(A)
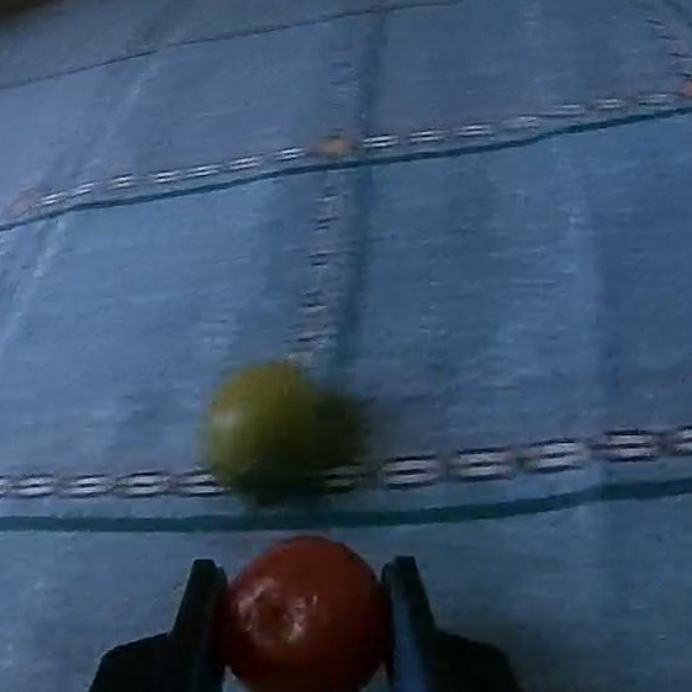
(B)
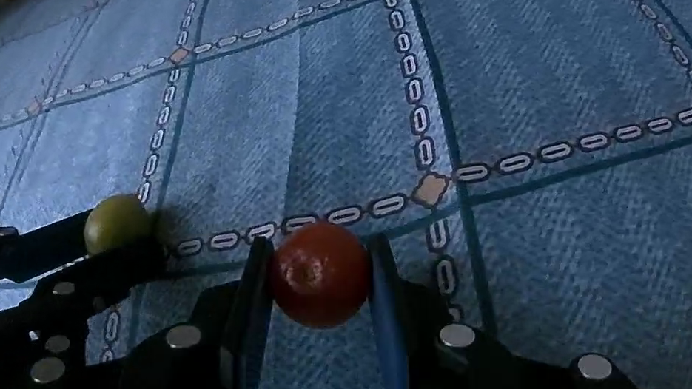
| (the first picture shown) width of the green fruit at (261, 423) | 1.5 inches |
